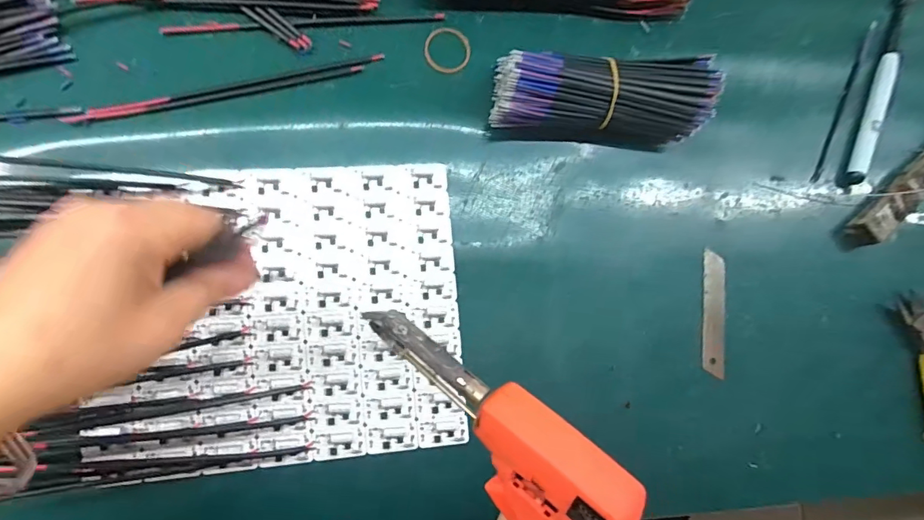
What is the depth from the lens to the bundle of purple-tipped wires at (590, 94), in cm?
33.4
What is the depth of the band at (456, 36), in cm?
34.7
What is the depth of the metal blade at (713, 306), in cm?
36.8
